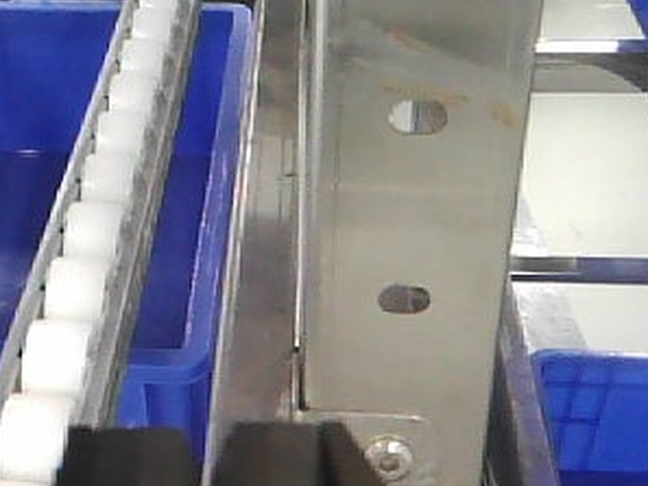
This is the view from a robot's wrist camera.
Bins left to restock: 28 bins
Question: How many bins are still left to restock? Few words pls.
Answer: 28 bins left

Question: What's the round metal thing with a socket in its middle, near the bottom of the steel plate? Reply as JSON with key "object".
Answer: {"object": "bolt"}

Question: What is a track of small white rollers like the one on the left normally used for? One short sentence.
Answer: It lets boxes or bins roll along easily.

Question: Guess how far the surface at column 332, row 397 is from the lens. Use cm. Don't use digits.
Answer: Thirty centimetres.

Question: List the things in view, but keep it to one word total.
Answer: Rollers, bins, post, bolt - one word can't list them all, so: hardware.

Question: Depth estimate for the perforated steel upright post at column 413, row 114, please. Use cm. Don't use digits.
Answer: Twenty-six centimetres.

